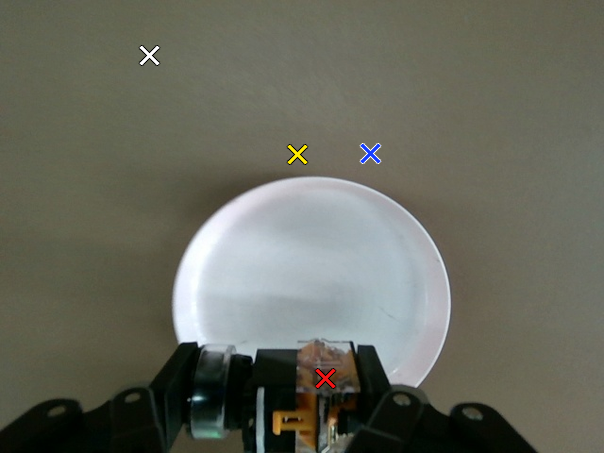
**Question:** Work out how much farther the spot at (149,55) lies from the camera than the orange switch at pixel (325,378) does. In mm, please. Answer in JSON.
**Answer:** {"value_mm": 90}

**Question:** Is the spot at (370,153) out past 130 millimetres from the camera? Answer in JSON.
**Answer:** {"value": true}

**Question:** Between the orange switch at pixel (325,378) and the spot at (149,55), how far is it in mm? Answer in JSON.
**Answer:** {"value_mm": 211}

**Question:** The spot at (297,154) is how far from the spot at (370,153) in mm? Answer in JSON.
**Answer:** {"value_mm": 47}

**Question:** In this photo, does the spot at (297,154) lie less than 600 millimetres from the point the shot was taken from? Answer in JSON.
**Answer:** {"value": true}

